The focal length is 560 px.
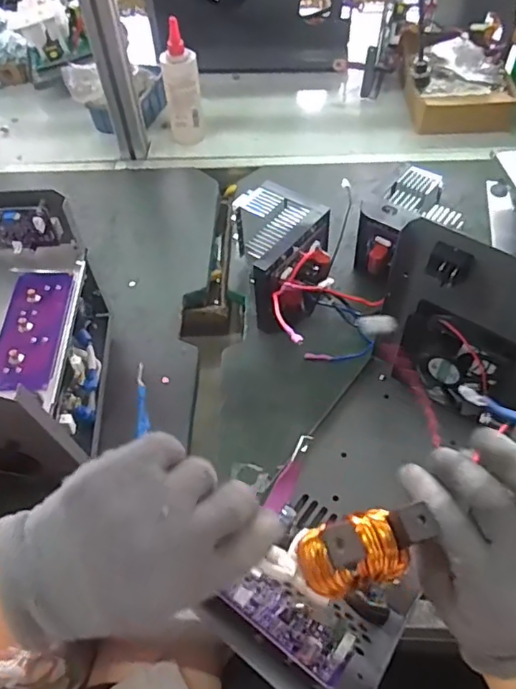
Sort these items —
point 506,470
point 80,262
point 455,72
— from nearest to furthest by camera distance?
point 506,470 < point 80,262 < point 455,72

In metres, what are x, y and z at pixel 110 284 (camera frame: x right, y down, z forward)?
(-0.186, -0.075, 0.696)

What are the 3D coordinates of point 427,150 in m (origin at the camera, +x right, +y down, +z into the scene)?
(0.256, -0.293, 0.836)

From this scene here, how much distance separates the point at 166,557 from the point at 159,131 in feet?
2.606

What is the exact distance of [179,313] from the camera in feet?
2.210

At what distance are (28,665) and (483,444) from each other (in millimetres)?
416

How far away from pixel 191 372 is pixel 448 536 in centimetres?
36.8

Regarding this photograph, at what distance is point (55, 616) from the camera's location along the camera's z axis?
26.5 cm

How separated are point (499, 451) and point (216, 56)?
93.7 centimetres

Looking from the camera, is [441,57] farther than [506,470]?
Yes

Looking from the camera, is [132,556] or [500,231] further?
[500,231]

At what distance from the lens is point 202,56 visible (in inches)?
39.57

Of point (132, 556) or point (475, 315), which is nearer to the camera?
point (132, 556)

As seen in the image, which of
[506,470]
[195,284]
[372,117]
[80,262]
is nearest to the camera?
[506,470]

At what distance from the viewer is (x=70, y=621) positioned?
0.864ft

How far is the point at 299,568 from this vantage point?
0.329 m

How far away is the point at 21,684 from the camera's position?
0.472m

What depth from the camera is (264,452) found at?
54.9cm

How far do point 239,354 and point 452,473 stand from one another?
13.42 inches

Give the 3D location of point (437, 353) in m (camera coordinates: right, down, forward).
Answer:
(0.164, 0.008, 0.510)

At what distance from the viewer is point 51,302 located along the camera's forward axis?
0.514 m

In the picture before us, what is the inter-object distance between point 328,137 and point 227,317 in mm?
383

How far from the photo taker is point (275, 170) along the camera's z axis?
82.5 centimetres
